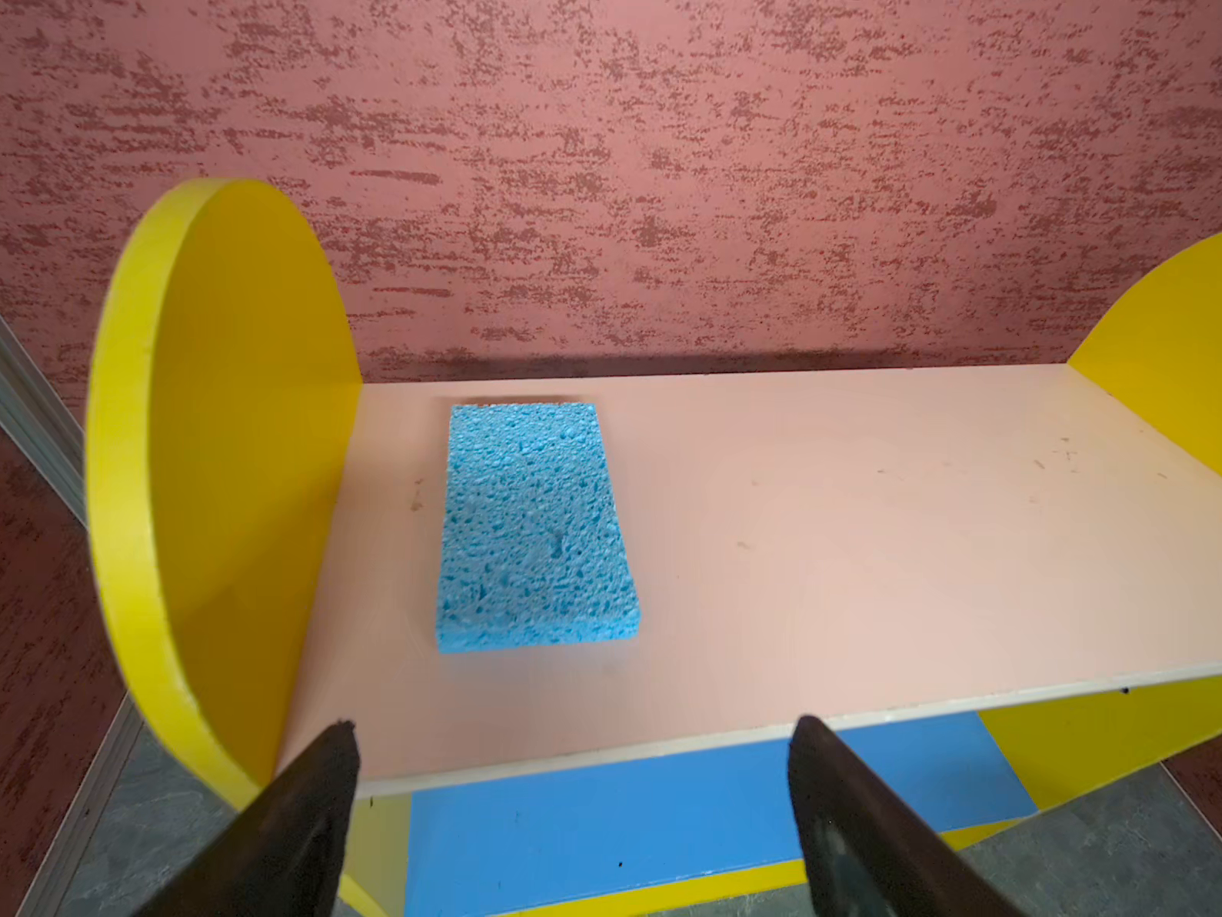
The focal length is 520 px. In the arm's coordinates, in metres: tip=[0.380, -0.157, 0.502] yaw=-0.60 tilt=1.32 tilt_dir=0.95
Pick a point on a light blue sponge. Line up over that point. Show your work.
Light blue sponge: pixel (534, 565)
Where the gripper would land: (553, 873)
Offset right in the picture: about -0.010 m
Offset up in the picture: about 0.089 m
Picture right, in the arm's axes = (cos(yaw), sin(yaw)) = (cos(-0.60), sin(-0.60)) = (0.825, -0.565)
Picture up, in the arm's axes = (-sin(yaw), cos(yaw)) = (0.565, 0.825)
Move = offset right * picture right + offset up * picture up = -0.010 * (0.825, -0.565) + 0.089 * (0.565, 0.825) = (0.042, 0.079) m
New position = tip + move = (0.380, -0.157) + (0.042, 0.079) = (0.422, -0.078) m
Length of the move = sqrt(0.042^2 + 0.079^2) = 0.089 m
Lined up before the move (within 0.02 m)? 0.089 >= 0.02, so no
